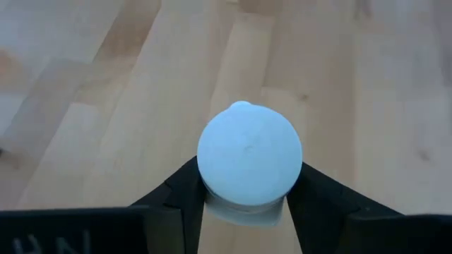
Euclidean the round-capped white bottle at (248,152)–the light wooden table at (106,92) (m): 0.211
